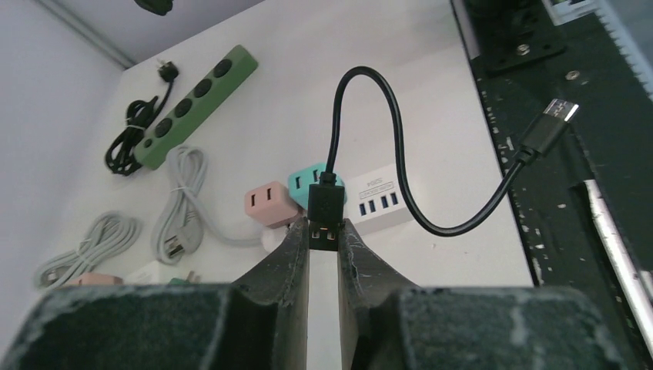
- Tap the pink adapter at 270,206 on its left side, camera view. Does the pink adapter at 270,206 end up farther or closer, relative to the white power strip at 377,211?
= closer
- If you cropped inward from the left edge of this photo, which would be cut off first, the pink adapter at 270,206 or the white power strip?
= the pink adapter
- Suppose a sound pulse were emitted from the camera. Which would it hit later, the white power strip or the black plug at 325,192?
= the white power strip
